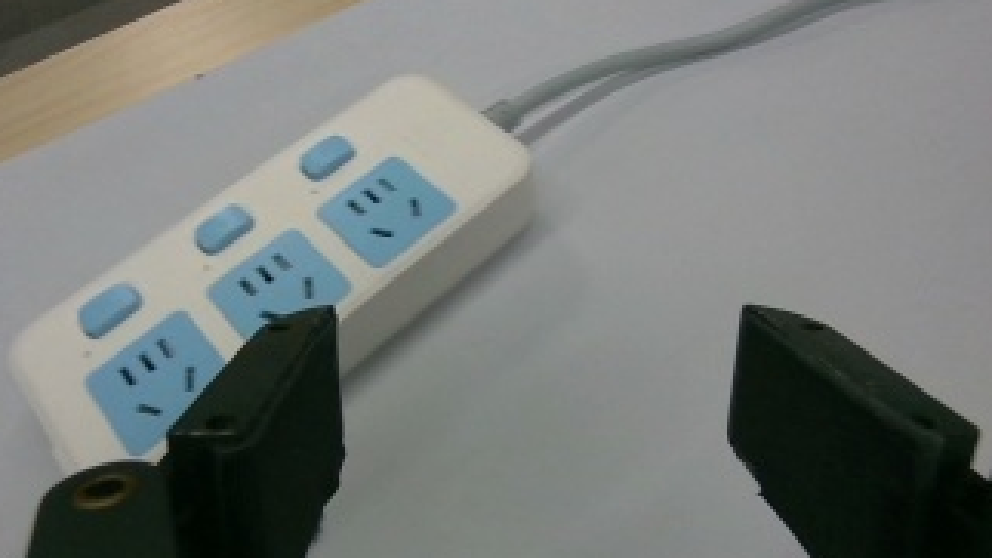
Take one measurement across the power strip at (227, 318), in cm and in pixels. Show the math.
Actual size ≈ 16.6 cm
Edges: (50, 437), (507, 132)
Apparent size = √((507 - 50)² + (437 - 132)²) = 549 px
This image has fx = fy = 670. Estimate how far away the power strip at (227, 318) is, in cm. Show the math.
Distance = focal length · actual size / apparent size = 670 · 16.6 / 549 = 20.3 cm
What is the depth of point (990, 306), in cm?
21.3
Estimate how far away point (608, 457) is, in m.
0.20
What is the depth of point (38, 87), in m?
0.35
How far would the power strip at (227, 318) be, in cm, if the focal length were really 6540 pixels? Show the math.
Distance = focal length · actual size / apparent size = 6540 · 16.6 / 549 = 197.7 cm
